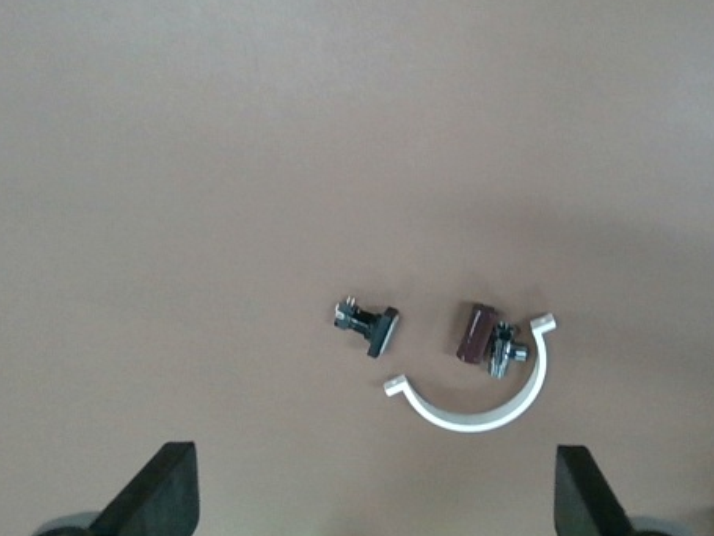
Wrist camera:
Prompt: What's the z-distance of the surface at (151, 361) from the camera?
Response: about 70.9 centimetres

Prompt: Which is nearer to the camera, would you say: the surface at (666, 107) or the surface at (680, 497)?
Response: the surface at (666, 107)

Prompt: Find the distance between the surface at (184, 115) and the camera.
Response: about 63.3 centimetres

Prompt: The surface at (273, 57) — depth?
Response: about 60.9 centimetres

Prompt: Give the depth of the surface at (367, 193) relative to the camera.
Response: about 63.5 centimetres

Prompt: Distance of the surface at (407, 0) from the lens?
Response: about 58.2 centimetres

